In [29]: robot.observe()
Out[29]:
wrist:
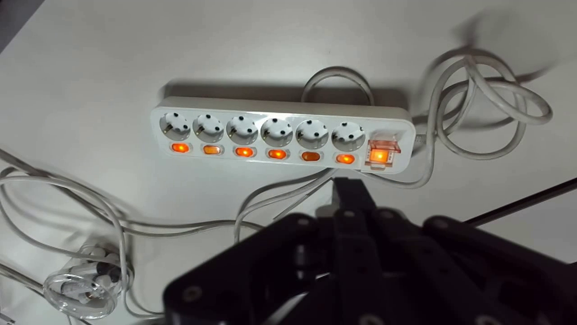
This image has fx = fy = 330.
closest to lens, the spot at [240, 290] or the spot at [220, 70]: The spot at [240, 290].
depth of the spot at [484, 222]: 20 inches.
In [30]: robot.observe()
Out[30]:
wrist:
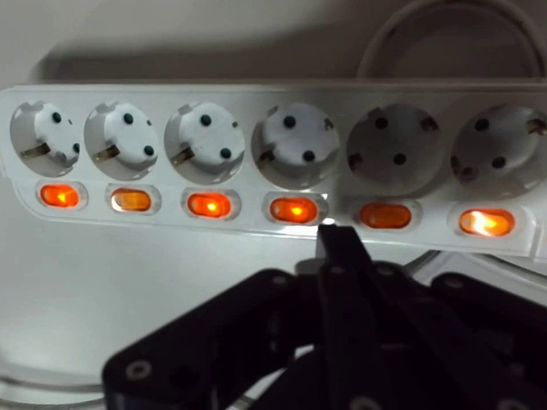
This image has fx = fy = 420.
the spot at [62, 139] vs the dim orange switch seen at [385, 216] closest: The dim orange switch seen at [385, 216].
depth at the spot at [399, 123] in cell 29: 14 inches.
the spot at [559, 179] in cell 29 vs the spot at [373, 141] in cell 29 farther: The spot at [559, 179] in cell 29.
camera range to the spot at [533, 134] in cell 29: 17 inches.
